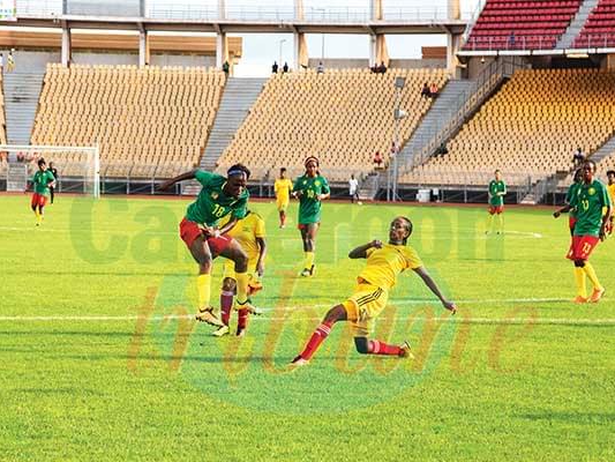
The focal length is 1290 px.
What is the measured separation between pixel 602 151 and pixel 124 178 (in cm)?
2476

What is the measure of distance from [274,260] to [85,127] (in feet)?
166

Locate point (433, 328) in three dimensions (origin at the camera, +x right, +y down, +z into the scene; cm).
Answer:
(136, 106, 1394)

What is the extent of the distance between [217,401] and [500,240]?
23147 millimetres

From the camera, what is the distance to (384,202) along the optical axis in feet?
203

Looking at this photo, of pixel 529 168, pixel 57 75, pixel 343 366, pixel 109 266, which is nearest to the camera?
pixel 343 366

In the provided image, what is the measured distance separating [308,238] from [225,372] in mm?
10518

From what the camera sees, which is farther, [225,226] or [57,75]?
[57,75]

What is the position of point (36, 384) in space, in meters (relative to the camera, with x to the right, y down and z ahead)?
(-2.13, 1.20, 10.13)

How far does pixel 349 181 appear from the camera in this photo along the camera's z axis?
64882mm

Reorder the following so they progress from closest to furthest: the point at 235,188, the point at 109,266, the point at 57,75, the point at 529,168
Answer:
1. the point at 235,188
2. the point at 109,266
3. the point at 529,168
4. the point at 57,75

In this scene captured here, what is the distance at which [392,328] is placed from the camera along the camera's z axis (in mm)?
13925

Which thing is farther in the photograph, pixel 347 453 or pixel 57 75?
pixel 57 75

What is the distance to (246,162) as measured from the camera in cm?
6874

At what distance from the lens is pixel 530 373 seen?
1109cm

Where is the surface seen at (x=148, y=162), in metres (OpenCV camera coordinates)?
(-8.63, -3.72, 69.79)

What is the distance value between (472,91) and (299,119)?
970 centimetres

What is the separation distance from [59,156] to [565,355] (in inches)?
2369

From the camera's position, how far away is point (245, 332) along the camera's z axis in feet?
43.9

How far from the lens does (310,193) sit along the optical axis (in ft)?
71.0

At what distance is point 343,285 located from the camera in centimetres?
1928

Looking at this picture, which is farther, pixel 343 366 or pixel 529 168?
pixel 529 168

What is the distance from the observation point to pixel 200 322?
46.6 feet
